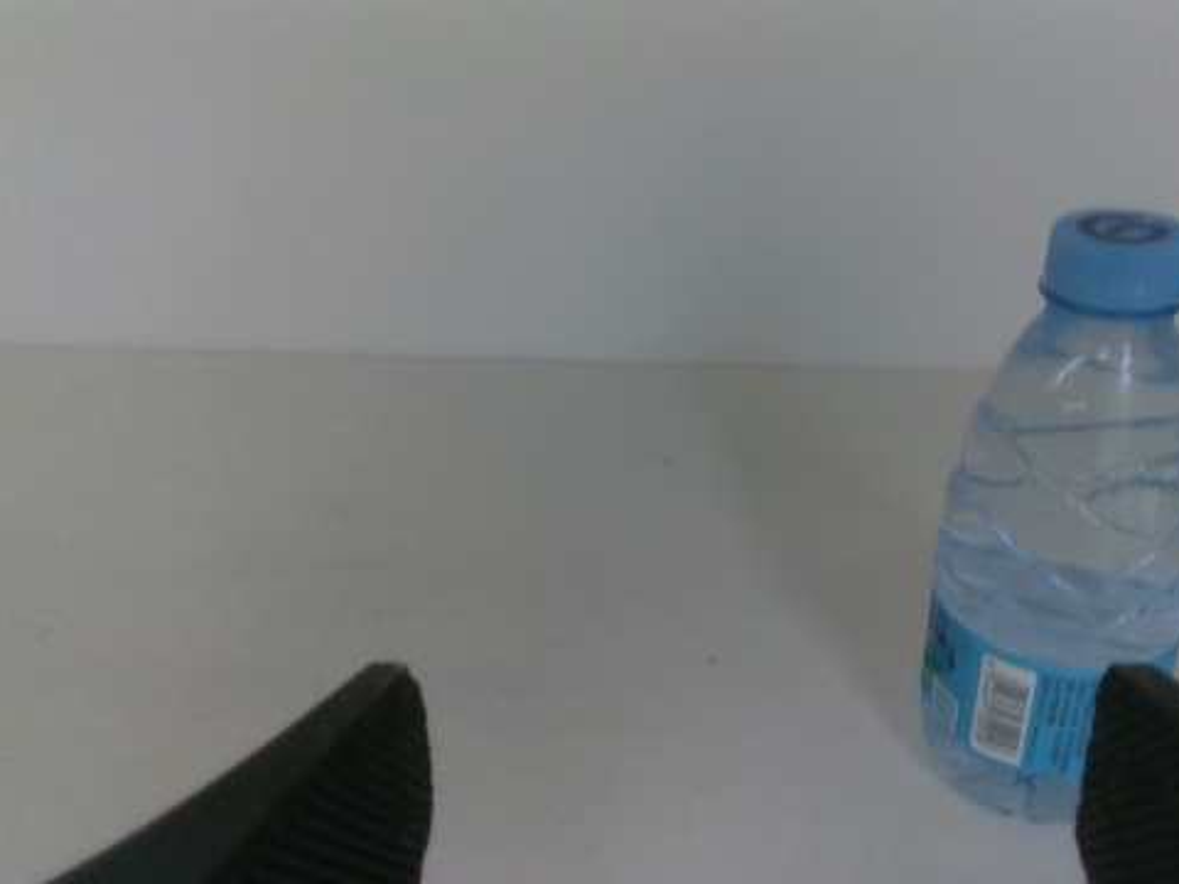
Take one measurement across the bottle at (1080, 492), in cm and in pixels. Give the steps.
Actual size ≈ 16.1 cm
Opposite edges: (1021, 817), (1131, 213)
Size in the image = √((1131 − 1021)² + (817 − 213)²) = 614 px
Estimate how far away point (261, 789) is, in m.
0.088
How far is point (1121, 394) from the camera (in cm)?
25.4
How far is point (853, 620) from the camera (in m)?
0.383
